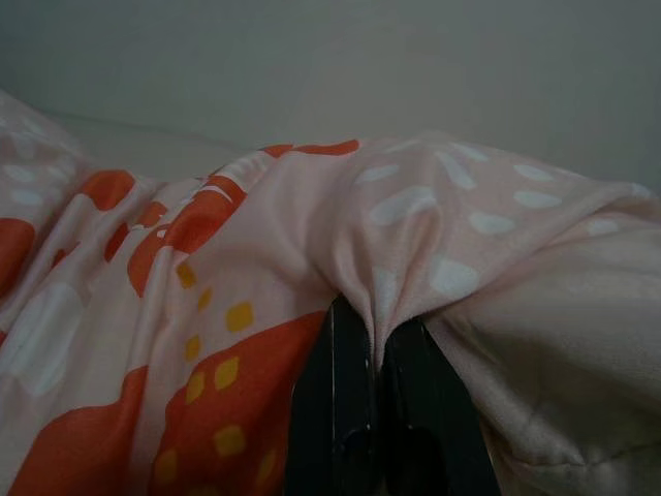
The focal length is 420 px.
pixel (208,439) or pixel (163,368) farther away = pixel (163,368)
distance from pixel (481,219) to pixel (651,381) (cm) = 5
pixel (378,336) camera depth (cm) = 8
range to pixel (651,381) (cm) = 7
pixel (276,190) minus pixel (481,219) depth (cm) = 4
